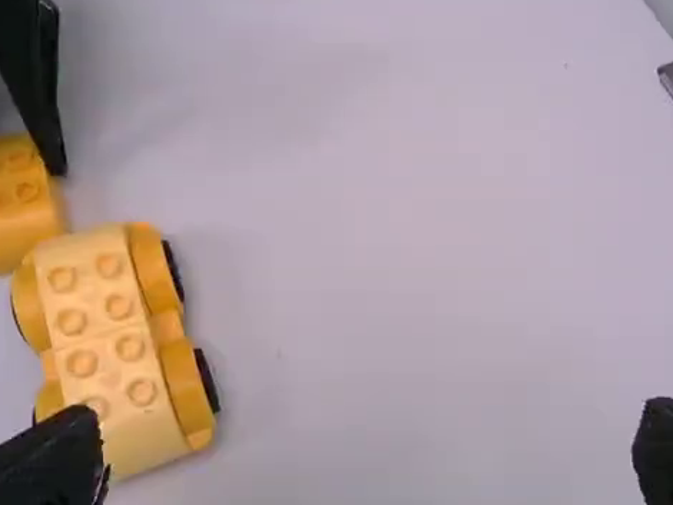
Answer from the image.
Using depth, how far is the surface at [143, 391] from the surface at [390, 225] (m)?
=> They're about 0.134 m apart.
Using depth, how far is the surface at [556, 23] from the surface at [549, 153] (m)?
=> They're about 0.097 m apart.
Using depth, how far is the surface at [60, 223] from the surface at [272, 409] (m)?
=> They're about 0.119 m apart.
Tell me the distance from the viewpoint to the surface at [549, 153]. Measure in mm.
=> I'd estimate 302 mm.
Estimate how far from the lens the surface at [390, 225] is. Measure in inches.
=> About 10.8 in from the camera.
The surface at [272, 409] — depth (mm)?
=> Around 240 mm.
